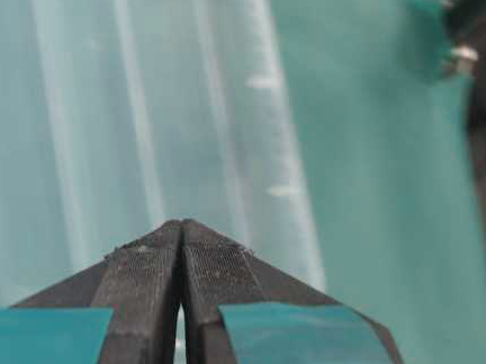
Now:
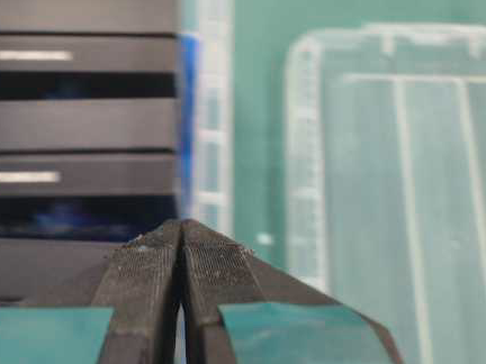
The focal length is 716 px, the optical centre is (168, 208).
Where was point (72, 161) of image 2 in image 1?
out of view
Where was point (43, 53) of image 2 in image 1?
out of view
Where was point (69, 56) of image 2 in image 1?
out of view
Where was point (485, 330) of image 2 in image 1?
[138, 142]
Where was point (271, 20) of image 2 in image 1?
out of view
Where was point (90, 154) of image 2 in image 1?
out of view
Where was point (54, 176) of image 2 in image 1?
out of view
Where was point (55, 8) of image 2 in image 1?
out of view
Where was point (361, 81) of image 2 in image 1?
out of view
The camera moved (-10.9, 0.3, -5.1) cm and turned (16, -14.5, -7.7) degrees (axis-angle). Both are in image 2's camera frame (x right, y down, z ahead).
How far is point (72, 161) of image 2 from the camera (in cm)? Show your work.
Match in image 1: out of view, so can't triangulate
Estimated depth ≈ 35.0 cm
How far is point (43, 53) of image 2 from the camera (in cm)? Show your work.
Match in image 1: out of view, so can't triangulate
Estimated depth ≈ 37.9 cm
